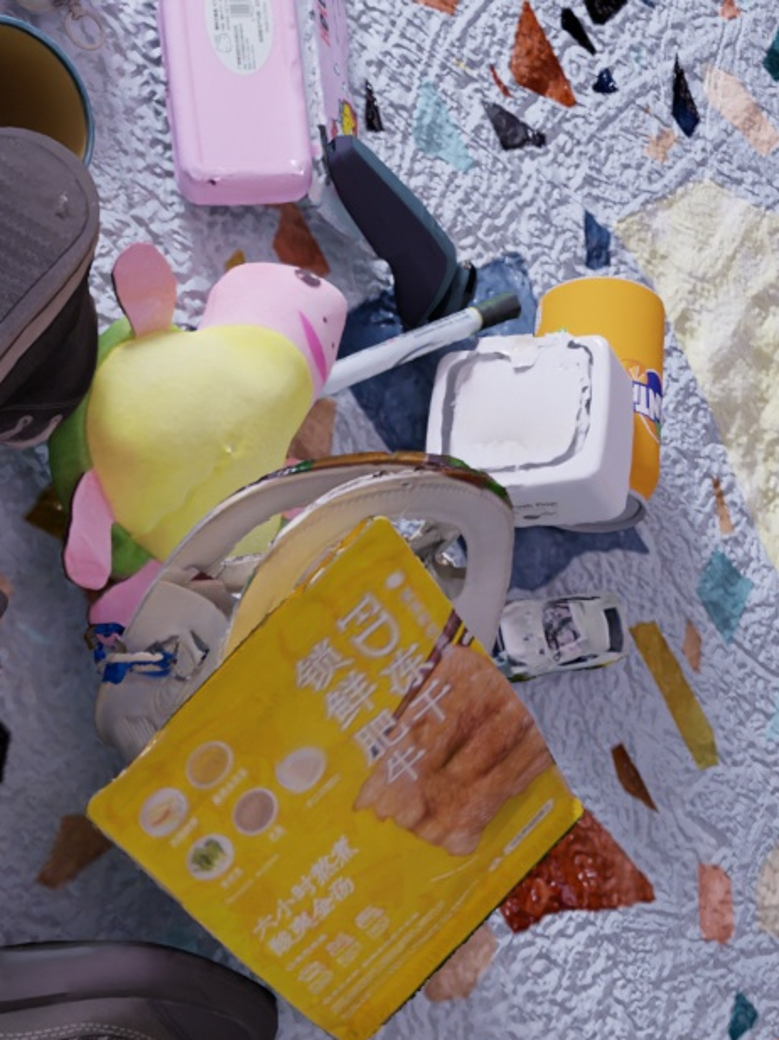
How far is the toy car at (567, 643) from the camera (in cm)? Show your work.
Opposite edges: (492, 652), (625, 627)
Physical size ≈ 8.0 cm
Size in the image = sqrt((625 - 492)^2 + (652 - 627)^2) = 135 px
Focal length ≈ 1550 px
Depth = focal length * physical size / size in the image = 1550 * 8.0 / 135 = 91.9 cm
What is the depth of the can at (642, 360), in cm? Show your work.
Opposite edges: (600, 276), (600, 532)
Physical size ≈ 15.5 cm
Size in the image = 532 - 276 = 256 px
Depth = focal length * physical size / size in the image = 1550 * 15.5 / 256 = 93.8 cm
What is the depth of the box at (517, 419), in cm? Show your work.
Opposite edges: (425, 434), (633, 434)
Physical size ≈ 11.6 cm
Size in the image = 633 - 425 = 208 px
Depth = focal length * physical size / size in the image = 1550 * 11.6 / 208 = 86.4 cm
